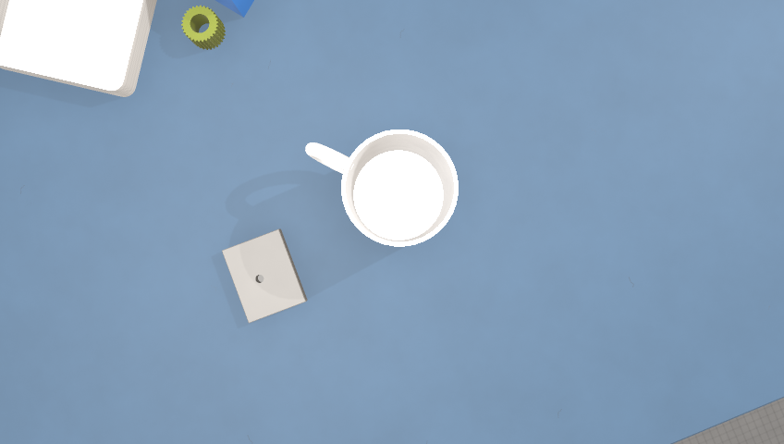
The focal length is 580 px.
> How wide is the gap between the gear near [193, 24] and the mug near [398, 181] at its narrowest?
About 4.8 inches.
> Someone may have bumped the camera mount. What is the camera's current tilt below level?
About 89°.
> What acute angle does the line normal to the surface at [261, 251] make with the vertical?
About 0°.
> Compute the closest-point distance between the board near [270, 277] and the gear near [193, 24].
About 6.3 inches.
